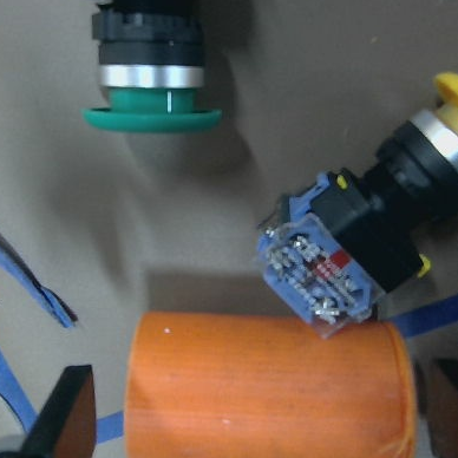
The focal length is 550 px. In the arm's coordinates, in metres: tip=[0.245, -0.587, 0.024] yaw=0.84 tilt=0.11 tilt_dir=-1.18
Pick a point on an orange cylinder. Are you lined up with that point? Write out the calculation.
Orange cylinder: at (272, 388)
Spot straight below the gripper: (257, 374)
Offset right in the image: about 0.004 m
Offset up in the image: about 0.001 m
Image right, in the arm's axes = (cos(yaw), sin(yaw)) = (cos(0.84), sin(0.84)) = (0.667, 0.745)
Image up, in the arm's axes = (-sin(yaw), cos(yaw)) = (-0.745, 0.667)
Move = offset right * image right + offset up * image up = 0.004 * (0.667, 0.745) + 0.001 * (-0.745, 0.667) = (0.002, 0.004) m
Goal = tip + move = (0.245, -0.587) + (0.002, 0.004) = (0.247, -0.583) m
Length of the move = sqrt(0.002^2 + 0.004^2) = 0.004 m
Lined up (within 0.02 m)? 0.004 < 0.02, so yes
